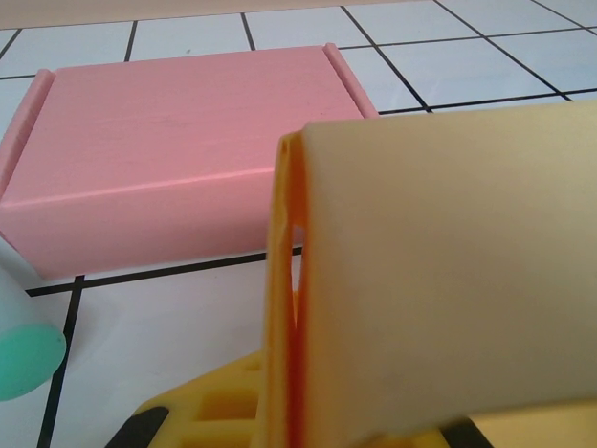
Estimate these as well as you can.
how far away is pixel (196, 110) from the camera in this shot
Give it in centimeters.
16.7 cm

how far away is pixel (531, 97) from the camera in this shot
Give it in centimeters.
26.0 cm

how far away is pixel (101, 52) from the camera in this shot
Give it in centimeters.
30.5 cm

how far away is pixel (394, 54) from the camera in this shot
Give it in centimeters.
30.4 cm

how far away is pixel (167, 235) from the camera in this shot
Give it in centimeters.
15.1 cm

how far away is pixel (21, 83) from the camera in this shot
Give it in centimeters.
26.8 cm

